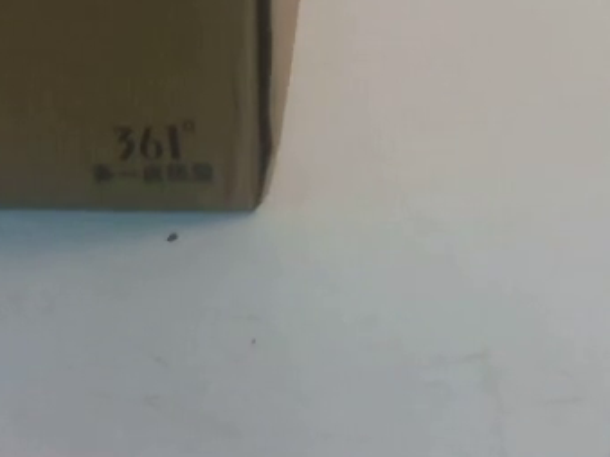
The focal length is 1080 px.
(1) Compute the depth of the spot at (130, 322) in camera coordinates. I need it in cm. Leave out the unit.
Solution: 30.4
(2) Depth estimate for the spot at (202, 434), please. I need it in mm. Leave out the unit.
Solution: 272
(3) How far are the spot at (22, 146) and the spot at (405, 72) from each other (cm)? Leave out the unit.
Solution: 14.9
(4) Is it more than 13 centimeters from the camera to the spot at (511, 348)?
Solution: yes
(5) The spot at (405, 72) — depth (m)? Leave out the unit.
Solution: 0.398
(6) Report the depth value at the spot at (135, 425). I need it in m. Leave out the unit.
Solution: 0.275
